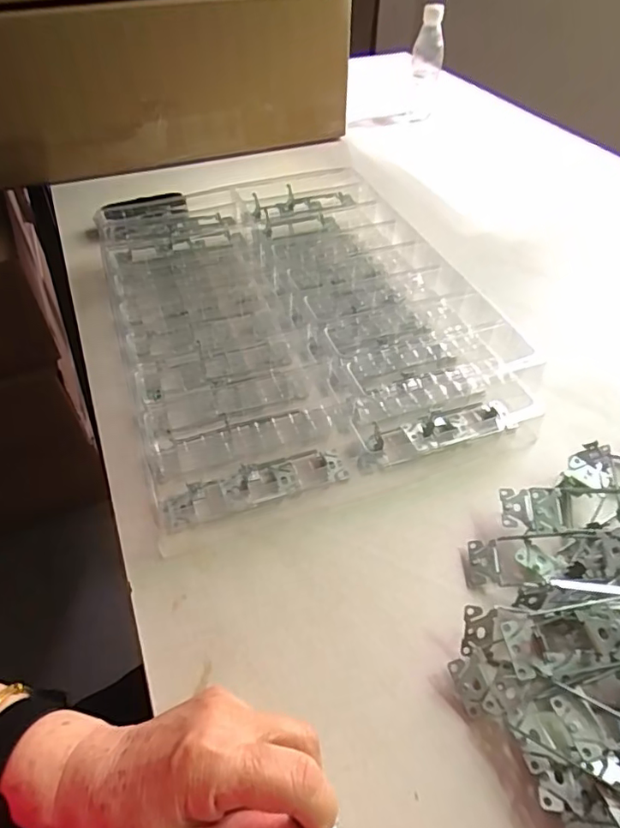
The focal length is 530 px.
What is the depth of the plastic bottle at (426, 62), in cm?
94.5
